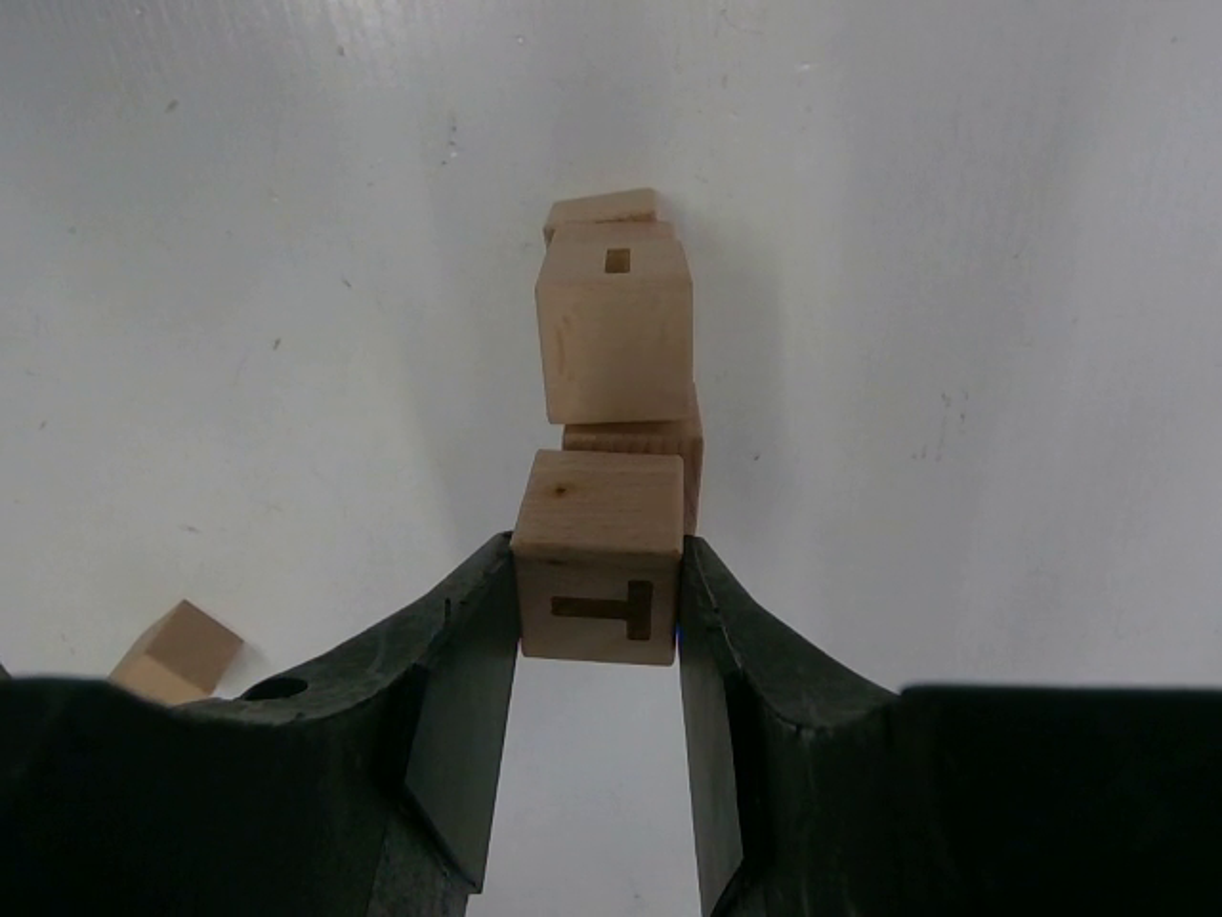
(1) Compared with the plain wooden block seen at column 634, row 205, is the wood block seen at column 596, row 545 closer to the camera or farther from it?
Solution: closer
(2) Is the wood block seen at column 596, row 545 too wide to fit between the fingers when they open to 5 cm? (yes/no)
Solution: No
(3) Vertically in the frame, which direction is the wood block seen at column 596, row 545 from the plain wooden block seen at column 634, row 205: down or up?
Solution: down
